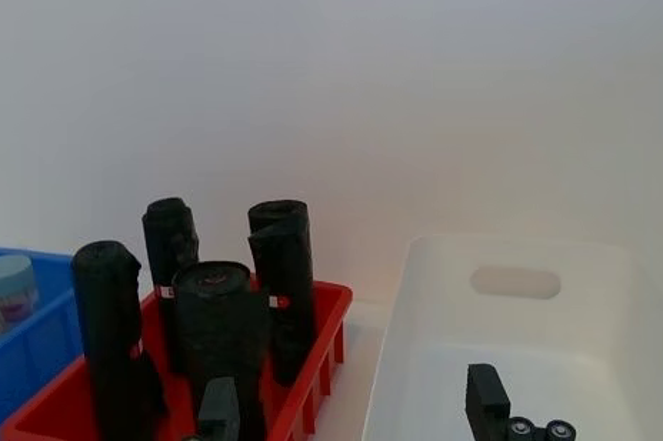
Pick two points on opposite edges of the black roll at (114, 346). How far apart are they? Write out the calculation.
Real span ≈ 3.7 cm
Edge pixels: (84, 352), (140, 342)
Span in pixels = √((140 - 84)² + (352 - 342)²) = 57 px
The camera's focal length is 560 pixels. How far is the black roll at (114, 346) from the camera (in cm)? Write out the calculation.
Distance = focal length · real span / span in pixels = 560 · 3.7 / 57 = 36.4 cm
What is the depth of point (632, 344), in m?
0.453
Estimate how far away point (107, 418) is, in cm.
39.9
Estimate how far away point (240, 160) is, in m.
0.606
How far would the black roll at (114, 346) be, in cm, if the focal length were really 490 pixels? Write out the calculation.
Distance = focal length · real span / span in pixels = 490 · 3.7 / 57 = 31.8 cm
